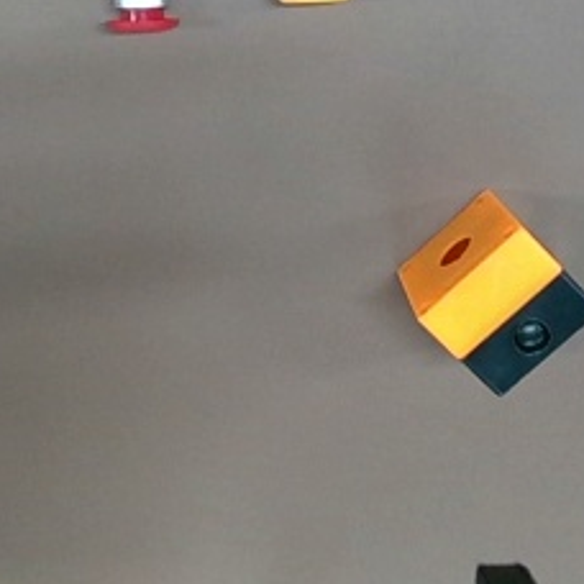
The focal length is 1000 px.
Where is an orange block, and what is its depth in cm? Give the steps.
Position in the image: (485, 265)
Edges: (421, 324), (525, 229)
Apparent span = √((525 − 421)² + (324 − 229)²) = 141 px
Real span ≈ 7.1 cm
Distance = focal length × real span / apparent span = 1000 × 7.1 / 141 = 50.4 cm
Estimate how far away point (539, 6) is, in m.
0.537
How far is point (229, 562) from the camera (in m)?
0.641
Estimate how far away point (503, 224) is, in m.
0.517
